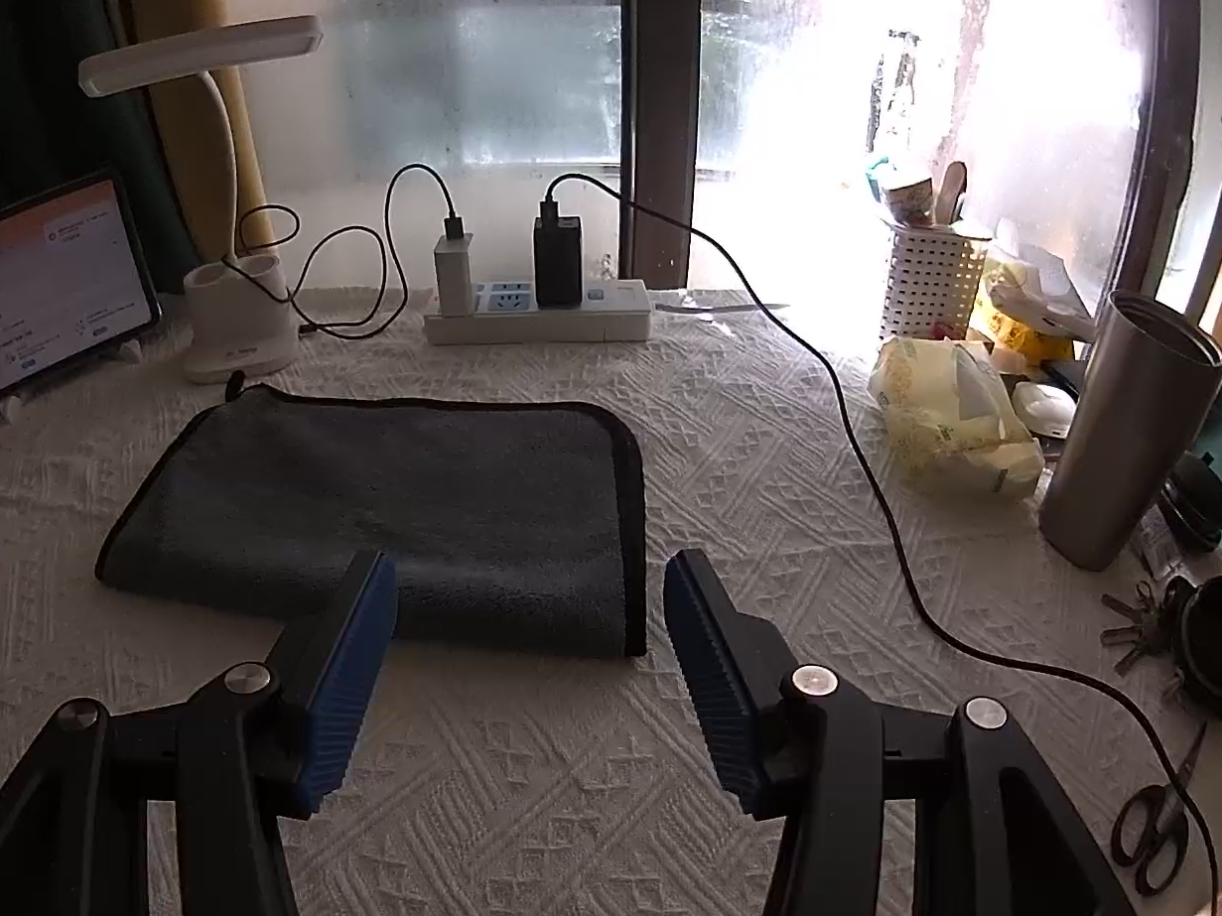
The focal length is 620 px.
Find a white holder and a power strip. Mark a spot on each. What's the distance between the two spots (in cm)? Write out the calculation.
White holder: at (242, 330), depth ~ 49.6 cm
Power strip: at (617, 313), depth ~ 49.4 cm
Gap in the image plane ~ 32.4 cm
Depth gap = 49.6 - 49.4 = 0.2 cm
Distance = sqrt(gap in the image plane**2 + depth gap**2) = sqrt(32.4**2 + 0.2**2) = 32.4 cm
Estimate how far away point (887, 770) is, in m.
0.06
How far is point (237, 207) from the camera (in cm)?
53.0
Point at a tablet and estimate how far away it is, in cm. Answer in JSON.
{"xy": [50, 281], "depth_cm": 44.9}
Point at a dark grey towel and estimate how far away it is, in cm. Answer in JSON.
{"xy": [507, 514], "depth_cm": 32.8}
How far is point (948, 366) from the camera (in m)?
0.32
